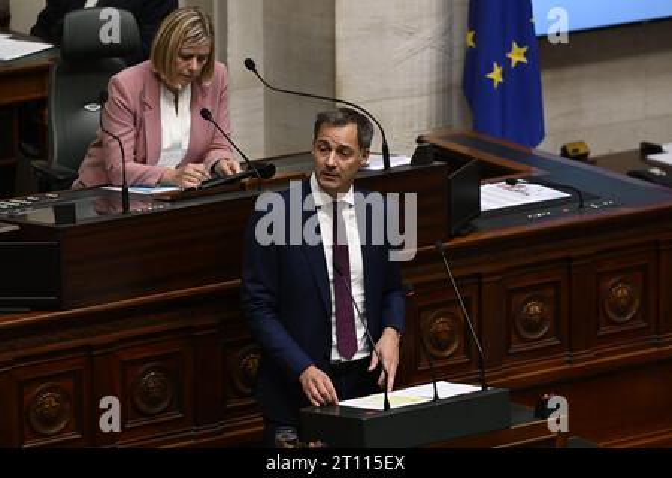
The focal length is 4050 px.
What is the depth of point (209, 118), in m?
13.344
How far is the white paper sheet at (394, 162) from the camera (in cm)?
1407.8
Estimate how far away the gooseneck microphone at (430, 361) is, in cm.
1268.0
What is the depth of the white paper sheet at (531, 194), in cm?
1517.2
